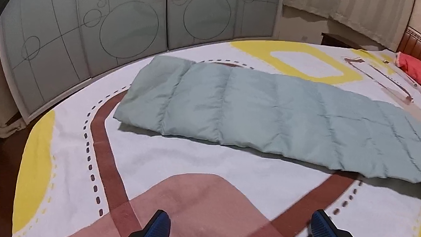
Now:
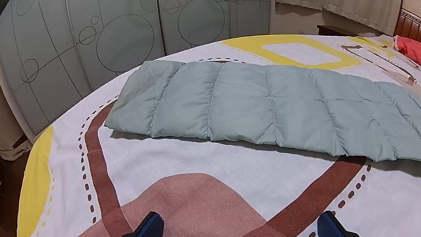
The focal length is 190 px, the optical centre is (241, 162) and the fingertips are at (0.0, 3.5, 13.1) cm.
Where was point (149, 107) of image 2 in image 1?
[160, 104]
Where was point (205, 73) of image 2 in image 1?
[216, 76]
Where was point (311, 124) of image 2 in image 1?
[313, 138]
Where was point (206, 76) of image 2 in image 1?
[217, 80]
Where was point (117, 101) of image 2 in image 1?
[126, 93]
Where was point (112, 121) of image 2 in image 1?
[122, 114]
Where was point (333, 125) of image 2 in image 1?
[332, 140]
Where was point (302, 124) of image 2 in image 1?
[305, 137]
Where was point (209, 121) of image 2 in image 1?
[220, 125]
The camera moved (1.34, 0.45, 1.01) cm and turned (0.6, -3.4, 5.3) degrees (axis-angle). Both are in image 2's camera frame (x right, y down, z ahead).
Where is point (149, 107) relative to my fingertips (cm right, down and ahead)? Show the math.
Same point in image 1: (160, 104)
Lens distortion: too large to triangulate
Estimated depth ~ 15.5 cm
Right of the camera ~ -8.4 cm
Down from the camera ~ -5.0 cm
From the fingertips = (right, down, depth) - fingertips = (-8.4, -5.0, 15.5) - (0.0, 3.5, 13.1) = (-8.4, -8.5, 2.4) cm
Is that point where the fingertips would close? no
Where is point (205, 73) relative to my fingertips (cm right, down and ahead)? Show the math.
Same point in image 1: (216, 76)
Lens distortion: large, but it mostly cancels out here
Without the rotation = (216, 76) rotated by (-0.6, 3.4, -5.3) degrees = (220, 81)
Shift in x = 220 - 205 = 15 px
Pixels from centre = 220 - 241 = -21 px
Depth = (focal length * move right - pixels from centre * move ahead) / shift = (190 * 1.34 - (-21) * 1.01) / 15 = (254.6 - (-21.21)) / 15 = 275.81 / 15 = 18.4 cm
Right of the camera ~ -3.8 cm
Down from the camera ~ -9.5 cm
From the fingertips = (right, down, depth) - fingertips = (-3.8, -9.5, 18.4) - (0.0, 3.5, 13.1) = (-3.8, -13.0, 5.3) cm
Is that point where the fingertips would close? no
